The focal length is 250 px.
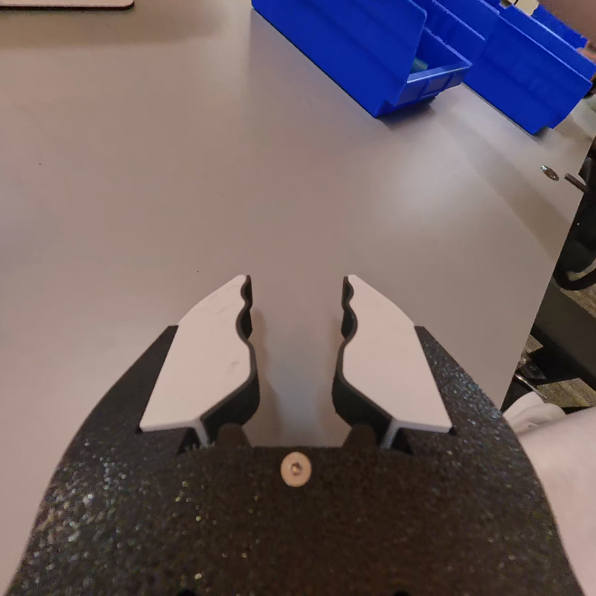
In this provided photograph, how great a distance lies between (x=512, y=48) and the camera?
482 mm

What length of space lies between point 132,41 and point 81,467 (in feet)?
1.30

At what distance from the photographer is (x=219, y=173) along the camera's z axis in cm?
22.1

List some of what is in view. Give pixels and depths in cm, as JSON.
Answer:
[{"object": "white sleeve", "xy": [554, 451], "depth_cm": 21.0}, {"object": "bare grey table", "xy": [161, 177], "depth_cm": 20.3}, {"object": "tan mat", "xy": [64, 2], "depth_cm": 25.3}, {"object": "blue bin", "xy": [354, 45], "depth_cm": 30.1}, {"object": "small bolt", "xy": [548, 172], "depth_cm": 41.6}]

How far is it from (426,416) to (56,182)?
257mm

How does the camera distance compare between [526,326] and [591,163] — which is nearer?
[526,326]

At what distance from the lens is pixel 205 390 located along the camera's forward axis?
6.8 cm

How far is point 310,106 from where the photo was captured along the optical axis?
30.6cm

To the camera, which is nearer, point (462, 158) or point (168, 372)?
point (168, 372)

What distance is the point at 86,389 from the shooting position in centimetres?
13.3

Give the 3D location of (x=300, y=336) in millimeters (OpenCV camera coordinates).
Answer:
(2, 28, 178)

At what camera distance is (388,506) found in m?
0.04

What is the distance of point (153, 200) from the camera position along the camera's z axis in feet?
0.63

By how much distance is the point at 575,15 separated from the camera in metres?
0.24

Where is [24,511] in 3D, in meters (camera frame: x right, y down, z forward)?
(-0.119, 0.093, 0.109)

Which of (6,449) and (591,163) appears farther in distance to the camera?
(591,163)

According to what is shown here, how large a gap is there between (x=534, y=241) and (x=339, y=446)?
356mm

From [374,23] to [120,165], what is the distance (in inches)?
12.10
